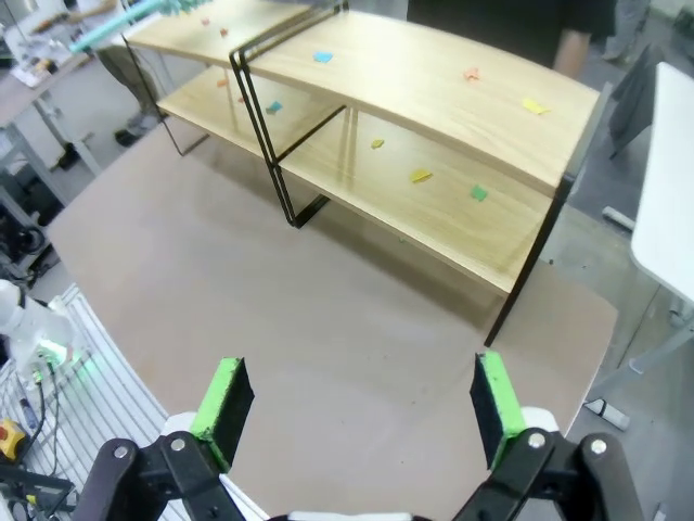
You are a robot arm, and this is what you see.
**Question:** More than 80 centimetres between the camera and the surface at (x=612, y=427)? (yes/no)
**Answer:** yes

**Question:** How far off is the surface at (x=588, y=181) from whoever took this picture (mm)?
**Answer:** 1822 millimetres.

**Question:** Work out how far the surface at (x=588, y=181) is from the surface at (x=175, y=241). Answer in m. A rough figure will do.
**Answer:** Straight line: 2.03 metres.

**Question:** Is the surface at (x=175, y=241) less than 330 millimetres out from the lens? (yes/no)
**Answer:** no

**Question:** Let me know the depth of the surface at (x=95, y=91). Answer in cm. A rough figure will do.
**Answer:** It's about 312 centimetres away.

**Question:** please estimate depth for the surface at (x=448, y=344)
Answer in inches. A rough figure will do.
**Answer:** Roughly 23 inches.

